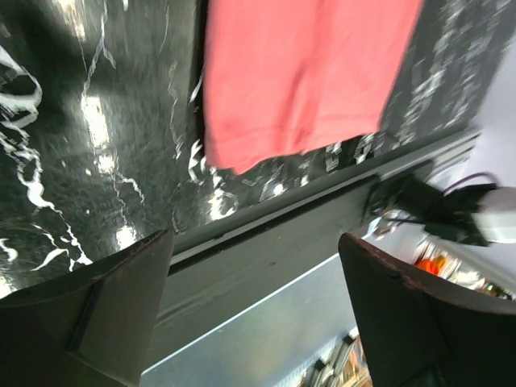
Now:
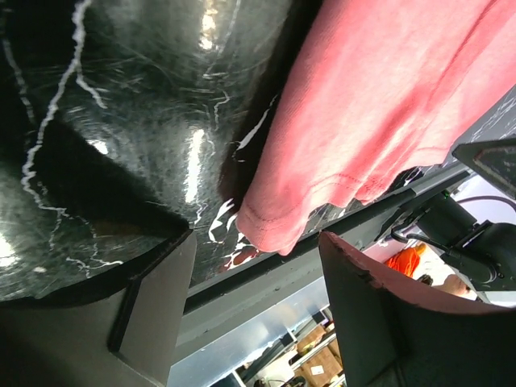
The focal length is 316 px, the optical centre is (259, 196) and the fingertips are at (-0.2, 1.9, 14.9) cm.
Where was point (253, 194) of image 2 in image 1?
[207, 129]
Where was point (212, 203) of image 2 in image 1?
[185, 142]
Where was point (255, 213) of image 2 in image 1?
[211, 141]
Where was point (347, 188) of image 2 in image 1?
[282, 137]
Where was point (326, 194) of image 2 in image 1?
[269, 144]
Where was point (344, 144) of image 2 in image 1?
[263, 100]
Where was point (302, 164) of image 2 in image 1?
[234, 109]
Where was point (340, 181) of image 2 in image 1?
[275, 133]
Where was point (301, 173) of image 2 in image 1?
[236, 116]
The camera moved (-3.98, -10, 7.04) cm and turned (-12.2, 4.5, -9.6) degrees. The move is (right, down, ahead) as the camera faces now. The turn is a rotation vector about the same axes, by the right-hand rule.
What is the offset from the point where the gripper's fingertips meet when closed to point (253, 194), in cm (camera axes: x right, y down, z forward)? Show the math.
Match in image 1: (207, 129)
Lens distortion: small
With the camera's turn undone = (207, 129) rotated by (12.2, -4.5, 9.6) degrees = (195, 42)
Parallax in y = 42 - 194 = -152 px
Pixels from centre = 42 - 196 = -154 px
Depth = (focal length · move down - pixels from centre · move ahead) / parallax = (316 · (-10) - (-154) · 7.04) / (-152) = (-3160 - (-1084.16)) / (-152) = -2075.84 / (-152) = 13.7 cm
Right of the camera = (x - centre x) · depth / focal length = (253 - 259) · 13.7 / 316 = -0.3 cm
Down from the camera = (y - centre y) · depth / focal length = (194 - 196) · 13.7 / 316 = -0.1 cm
Offset = (right, down, depth) - fingertips = (-0.3, -0.1, 13.7) - (-0.2, 1.9, 14.9) = (-0.1, -2.0, -1.2) cm
Between the fingers? no
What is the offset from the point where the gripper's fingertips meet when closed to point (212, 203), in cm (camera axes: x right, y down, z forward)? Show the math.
Match in image 1: (185, 142)
Lens distortion: small
With the camera's turn undone = (185, 142) rotated by (12.2, -4.5, 9.6) degrees = (169, 52)
Parallax in y = 52 - 203 = -151 px
Pixels from centre = 52 - 196 = -144 px
Depth = (focal length · move down - pixels from centre · move ahead) / parallax = (316 · (-10) - (-144) · 7.04) / (-151) = (-3160 - (-1013.76)) / (-151) = -2146.24 / (-151) = 14.2 cm
Right of the camera = (x - centre x) · depth / focal length = (212 - 259) · 14.2 / 316 = -2.1 cm
Down from the camera = (y - centre y) · depth / focal length = (203 - 196) · 14.2 / 316 = 0.3 cm
Offset = (right, down, depth) - fingertips = (-2.1, 0.3, 14.2) - (-0.2, 1.9, 14.9) = (-1.9, -1.6, -0.7) cm
Between the fingers? maybe
